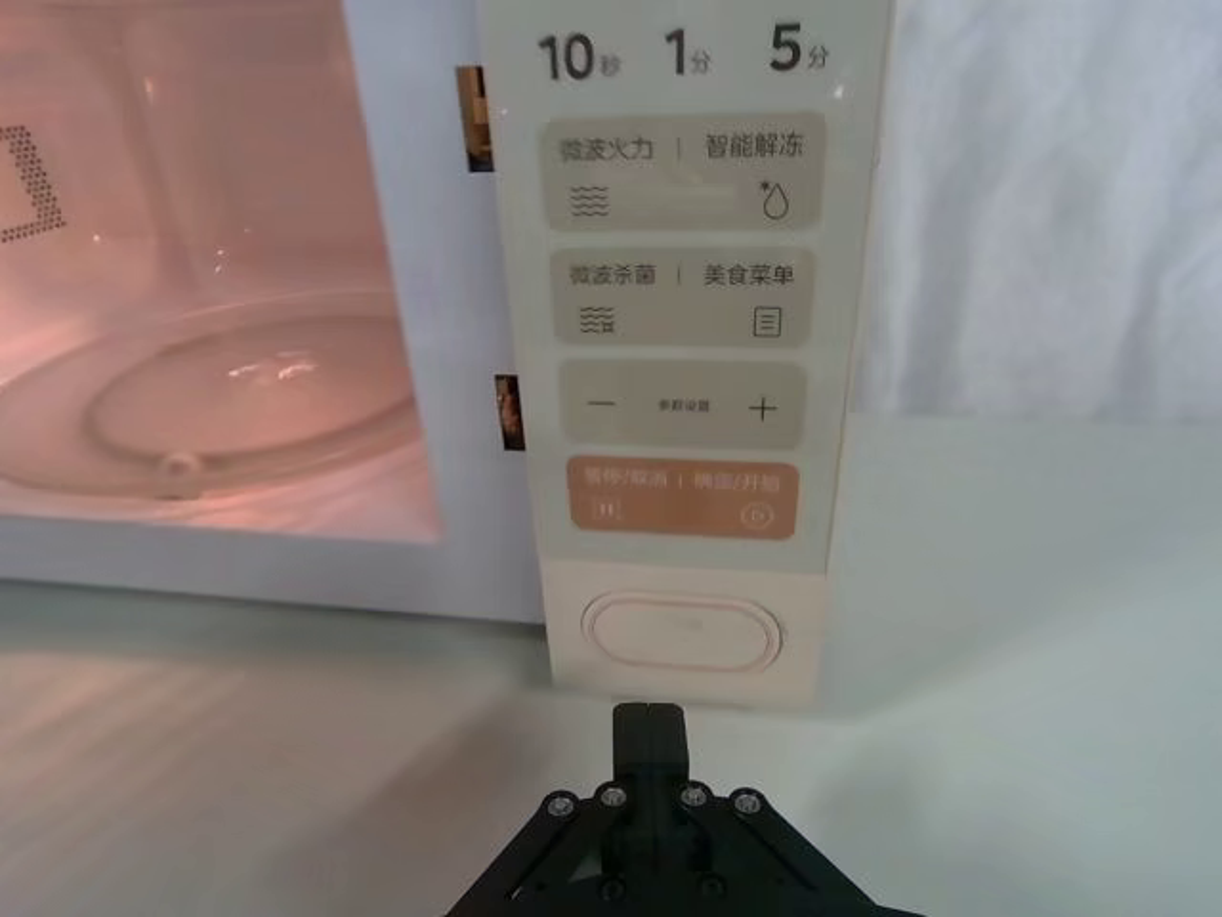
Prompt: Can you estimate how long the cream pill-shaped button seen at x=642, y=629 is? I need it in cm.
Response: 5.7 cm.

